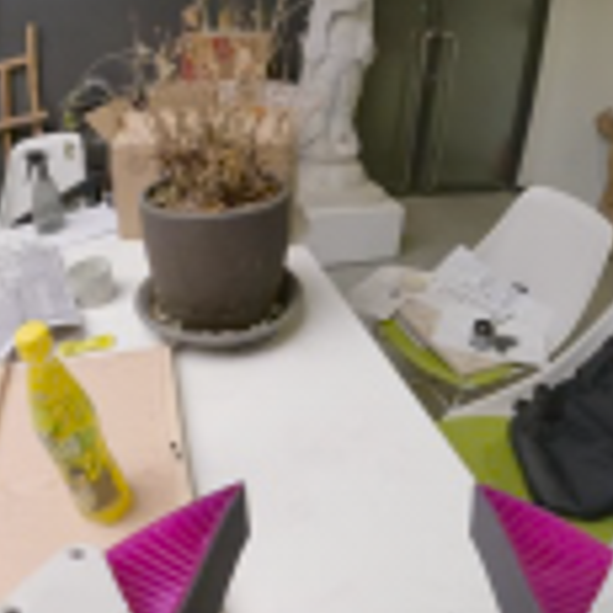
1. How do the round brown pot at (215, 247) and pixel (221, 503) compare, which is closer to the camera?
Pixel (221, 503).
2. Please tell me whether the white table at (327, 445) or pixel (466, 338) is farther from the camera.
Pixel (466, 338).
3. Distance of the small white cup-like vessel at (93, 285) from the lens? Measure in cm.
About 74 cm.
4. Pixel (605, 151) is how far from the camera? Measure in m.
About 2.94 m.
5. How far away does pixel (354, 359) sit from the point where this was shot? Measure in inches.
About 27 in.
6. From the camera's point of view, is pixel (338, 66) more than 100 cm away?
Yes.
